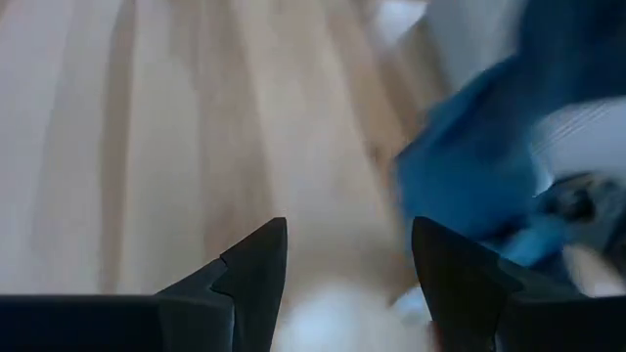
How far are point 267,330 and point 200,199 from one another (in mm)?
138

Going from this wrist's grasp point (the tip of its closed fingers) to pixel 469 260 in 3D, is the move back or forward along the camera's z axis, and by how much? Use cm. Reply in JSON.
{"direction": "back", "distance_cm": 3.6}

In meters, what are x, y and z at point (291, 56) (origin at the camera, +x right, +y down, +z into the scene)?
(-0.023, -0.115, 0.299)

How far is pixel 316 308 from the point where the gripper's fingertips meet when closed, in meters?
0.105

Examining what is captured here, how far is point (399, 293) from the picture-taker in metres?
0.216

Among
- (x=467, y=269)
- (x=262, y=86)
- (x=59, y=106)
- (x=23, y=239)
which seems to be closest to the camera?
(x=467, y=269)

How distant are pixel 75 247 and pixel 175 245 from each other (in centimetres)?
5.0

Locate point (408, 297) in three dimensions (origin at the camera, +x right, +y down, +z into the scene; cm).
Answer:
(6.3, 8.2, 21.7)

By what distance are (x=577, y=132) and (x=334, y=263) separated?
0.209 m

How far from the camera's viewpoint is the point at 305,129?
0.261 m

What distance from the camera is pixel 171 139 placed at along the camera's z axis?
21.9 centimetres

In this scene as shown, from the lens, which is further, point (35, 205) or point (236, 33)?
point (236, 33)

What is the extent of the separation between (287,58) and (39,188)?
0.211 metres

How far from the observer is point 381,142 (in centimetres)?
28.2

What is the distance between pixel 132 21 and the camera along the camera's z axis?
0.850ft

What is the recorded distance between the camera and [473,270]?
6.9 cm

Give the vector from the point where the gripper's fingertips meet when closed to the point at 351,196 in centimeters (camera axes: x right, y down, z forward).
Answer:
(1.6, -0.5, 13.4)

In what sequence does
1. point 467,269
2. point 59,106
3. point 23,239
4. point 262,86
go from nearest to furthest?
point 467,269 < point 23,239 < point 59,106 < point 262,86

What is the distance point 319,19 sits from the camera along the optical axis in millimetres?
343

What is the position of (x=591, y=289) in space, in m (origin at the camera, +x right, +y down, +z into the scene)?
(0.240, 0.098, 0.275)

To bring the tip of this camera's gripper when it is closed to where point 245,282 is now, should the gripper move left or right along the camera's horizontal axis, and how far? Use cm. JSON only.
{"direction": "left", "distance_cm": 2.5}

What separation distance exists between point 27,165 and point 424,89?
0.337m

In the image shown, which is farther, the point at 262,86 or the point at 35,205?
the point at 262,86

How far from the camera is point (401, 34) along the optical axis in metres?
0.380

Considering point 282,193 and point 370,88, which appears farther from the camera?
point 370,88

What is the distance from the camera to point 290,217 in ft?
0.716

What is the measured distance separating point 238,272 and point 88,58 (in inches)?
9.63
